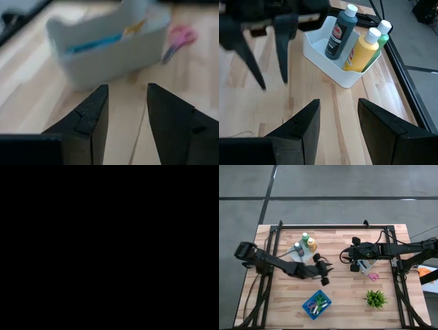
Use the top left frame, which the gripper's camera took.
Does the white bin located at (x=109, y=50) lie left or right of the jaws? left
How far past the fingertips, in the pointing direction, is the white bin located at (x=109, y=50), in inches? 6.9
